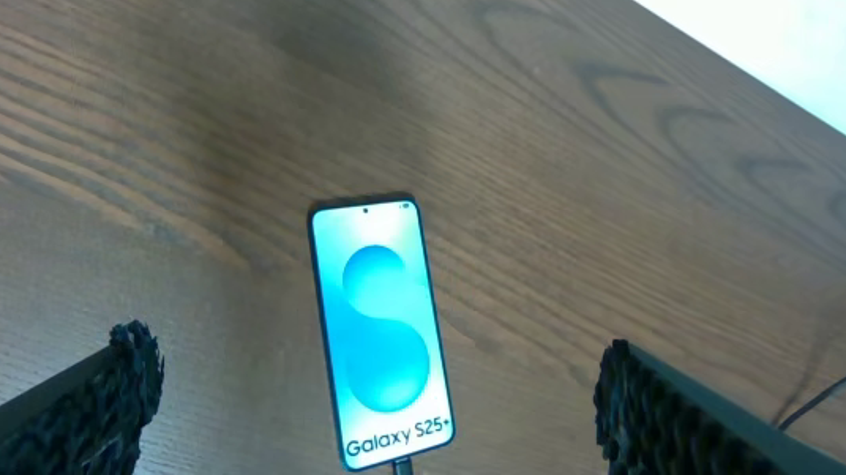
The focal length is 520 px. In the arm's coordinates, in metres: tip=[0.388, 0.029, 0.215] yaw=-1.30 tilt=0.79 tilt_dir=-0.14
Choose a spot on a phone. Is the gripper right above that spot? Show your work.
Phone: pixel (393, 412)
Going straight down, the gripper lands at: (231, 336)
Offset right in the image ≈ 0.098 m
Offset up in the image ≈ -0.045 m
Image right, in the arm's axes = (cos(yaw), sin(yaw)) = (cos(-1.30), sin(-1.30)) = (0.267, -0.964)
Image up, in the arm's axes = (-sin(yaw), cos(yaw)) = (0.964, 0.267)
Move = offset right × image right + offset up × image up = 0.098 × (0.267, -0.964) + (-0.045) × (0.964, 0.267) = (-0.017, -0.106) m
Target = tip + move = (0.388, 0.029) + (-0.017, -0.106) = (0.371, -0.077) m
Length of the move = √((-0.017)² + (-0.106)²) = 0.107 m
Lined up (within 0.02 m)? 0.107 ≥ 0.02, so no
